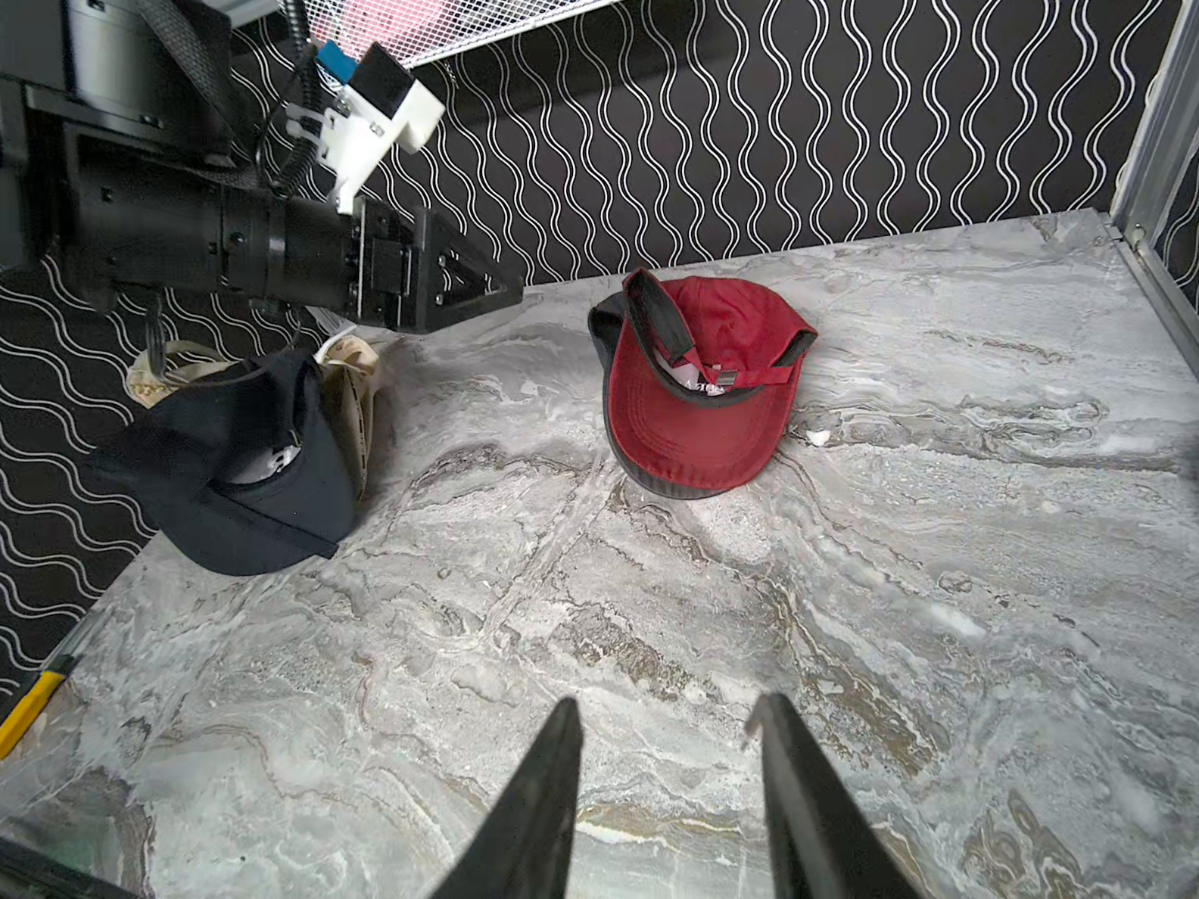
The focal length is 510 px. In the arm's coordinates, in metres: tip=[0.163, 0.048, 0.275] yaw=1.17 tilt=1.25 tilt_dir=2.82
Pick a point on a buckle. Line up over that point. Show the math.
Buckle: at (724, 378)
Spot straight below the gripper: (797, 886)
Error right in the image ≈ -0.011 m
Error up in the image ≈ 0.361 m
Image right, in the arm's axes = (cos(yaw), sin(yaw)) = (cos(1.17), sin(1.17)) = (0.390, 0.921)
Image up, in the arm's axes = (-sin(yaw), cos(yaw)) = (-0.921, 0.390)
Move = error right × image right + error up × image up = -0.011 × (0.390, 0.921) + 0.361 × (-0.921, 0.390) = (-0.337, 0.131) m
Target = tip + move = (0.163, 0.048) + (-0.337, 0.131) = (-0.174, 0.179) m
Length of the move = √((-0.337)² + 0.131²) = 0.362 m
Lined up already (within 0.02 m)? 0.362 ≥ 0.02, so no
